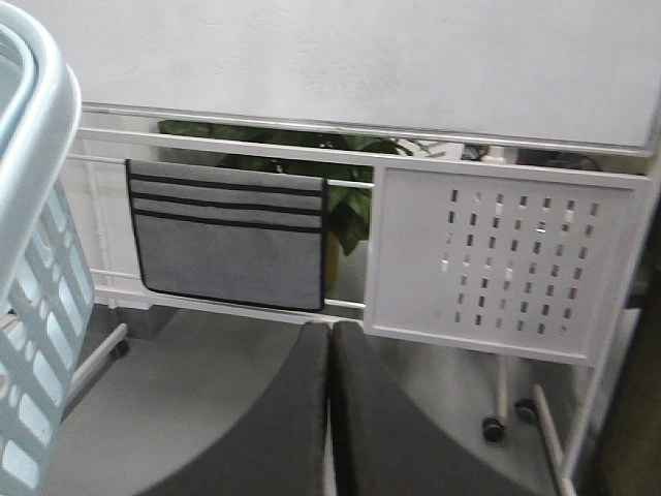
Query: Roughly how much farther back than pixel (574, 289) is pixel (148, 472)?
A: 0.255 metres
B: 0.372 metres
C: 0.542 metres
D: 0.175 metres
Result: A
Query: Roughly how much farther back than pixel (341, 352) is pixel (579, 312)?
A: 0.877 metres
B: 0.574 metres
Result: A
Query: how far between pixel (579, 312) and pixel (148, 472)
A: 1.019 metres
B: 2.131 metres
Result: A
